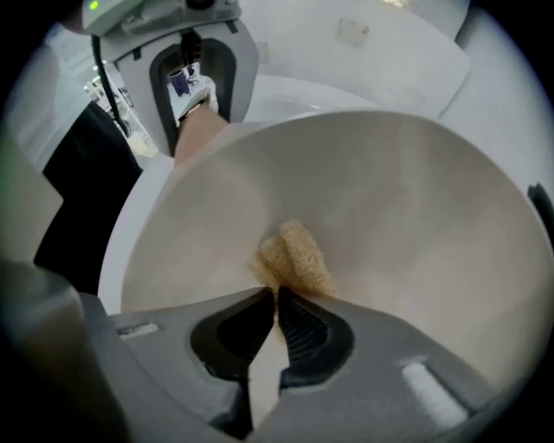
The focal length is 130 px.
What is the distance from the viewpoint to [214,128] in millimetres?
77

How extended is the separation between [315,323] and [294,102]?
0.877 ft

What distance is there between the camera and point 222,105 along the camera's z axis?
8.5cm

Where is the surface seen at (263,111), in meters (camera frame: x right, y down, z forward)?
(-0.022, -0.171, 0.168)

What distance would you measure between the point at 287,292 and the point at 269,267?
0.027 metres

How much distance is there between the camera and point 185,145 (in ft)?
0.261

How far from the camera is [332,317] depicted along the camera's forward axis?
5.4cm

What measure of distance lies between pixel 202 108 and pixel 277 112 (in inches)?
5.19

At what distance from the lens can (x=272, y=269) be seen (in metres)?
0.114

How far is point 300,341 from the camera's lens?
66mm

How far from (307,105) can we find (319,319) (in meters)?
0.258

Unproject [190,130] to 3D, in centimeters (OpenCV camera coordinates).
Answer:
(-6.8, -7.0, 7.8)

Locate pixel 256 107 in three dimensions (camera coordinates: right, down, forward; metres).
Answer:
(-0.033, -0.180, 0.168)

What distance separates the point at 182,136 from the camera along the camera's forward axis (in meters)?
0.080

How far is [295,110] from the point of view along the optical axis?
0.166 m

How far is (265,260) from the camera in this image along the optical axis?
11.7 centimetres
